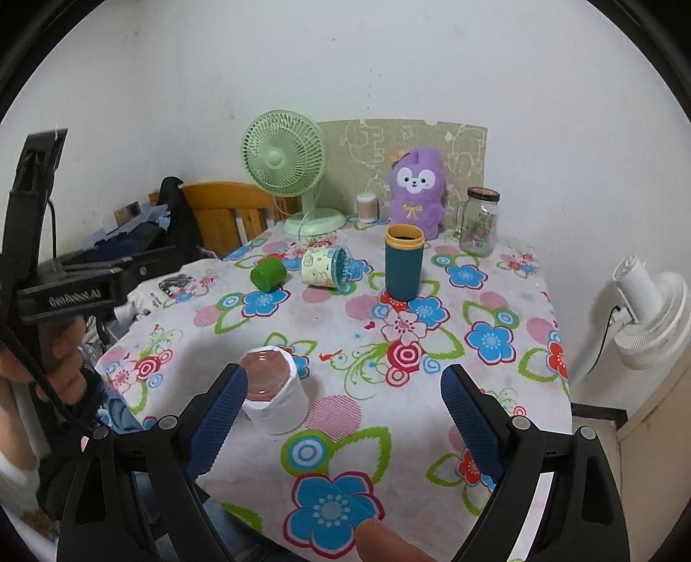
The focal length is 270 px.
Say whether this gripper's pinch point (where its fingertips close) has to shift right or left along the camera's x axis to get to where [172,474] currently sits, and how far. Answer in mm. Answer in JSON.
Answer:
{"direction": "left", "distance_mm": 45}

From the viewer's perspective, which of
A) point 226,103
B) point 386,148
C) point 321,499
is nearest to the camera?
point 321,499

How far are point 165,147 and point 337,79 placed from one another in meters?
0.932

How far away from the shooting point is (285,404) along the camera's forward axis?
22.7 centimetres

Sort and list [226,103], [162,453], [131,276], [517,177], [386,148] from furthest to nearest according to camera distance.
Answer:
[226,103]
[386,148]
[517,177]
[131,276]
[162,453]

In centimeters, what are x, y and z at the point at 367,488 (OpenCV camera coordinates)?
(2.2, 17.7, 19.7)

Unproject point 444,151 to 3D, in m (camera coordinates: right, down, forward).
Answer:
(0.249, -0.355, 0.557)

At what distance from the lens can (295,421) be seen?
249mm

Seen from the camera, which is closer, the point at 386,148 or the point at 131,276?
the point at 131,276

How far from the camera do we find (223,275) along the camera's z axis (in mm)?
534

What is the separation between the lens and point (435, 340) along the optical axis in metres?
0.345

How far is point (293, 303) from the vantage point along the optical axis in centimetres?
43.6

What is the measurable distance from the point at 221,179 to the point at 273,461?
998 mm

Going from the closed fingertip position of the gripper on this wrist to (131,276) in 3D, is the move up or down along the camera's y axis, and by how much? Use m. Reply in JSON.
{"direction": "up", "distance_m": 0.047}

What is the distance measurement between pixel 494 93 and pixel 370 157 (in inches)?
15.03

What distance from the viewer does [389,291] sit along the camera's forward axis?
428mm

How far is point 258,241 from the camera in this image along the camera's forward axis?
669 mm

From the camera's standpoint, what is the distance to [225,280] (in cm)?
51.5

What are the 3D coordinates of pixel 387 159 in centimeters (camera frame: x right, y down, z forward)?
(11.6, -35.8, 63.2)

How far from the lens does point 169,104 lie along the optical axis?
0.767m

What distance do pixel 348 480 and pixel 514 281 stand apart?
1.489 feet

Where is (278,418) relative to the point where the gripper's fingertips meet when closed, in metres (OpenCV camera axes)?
(-0.063, 0.081, 0.100)

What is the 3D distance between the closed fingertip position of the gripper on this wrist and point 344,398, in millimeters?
174

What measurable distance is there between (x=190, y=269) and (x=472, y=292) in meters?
0.818

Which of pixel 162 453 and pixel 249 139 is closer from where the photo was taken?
pixel 162 453

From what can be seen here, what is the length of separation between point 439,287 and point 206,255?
3.383 ft

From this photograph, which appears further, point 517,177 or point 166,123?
point 166,123
